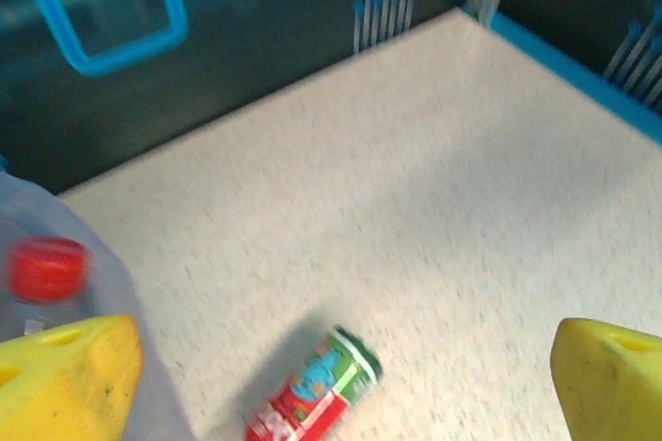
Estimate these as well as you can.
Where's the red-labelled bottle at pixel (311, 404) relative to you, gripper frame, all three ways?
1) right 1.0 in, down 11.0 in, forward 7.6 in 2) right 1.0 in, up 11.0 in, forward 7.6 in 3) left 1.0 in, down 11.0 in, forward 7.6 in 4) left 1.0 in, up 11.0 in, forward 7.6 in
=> 3) left 1.0 in, down 11.0 in, forward 7.6 in
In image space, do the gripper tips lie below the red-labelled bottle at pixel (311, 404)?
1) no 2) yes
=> 1) no
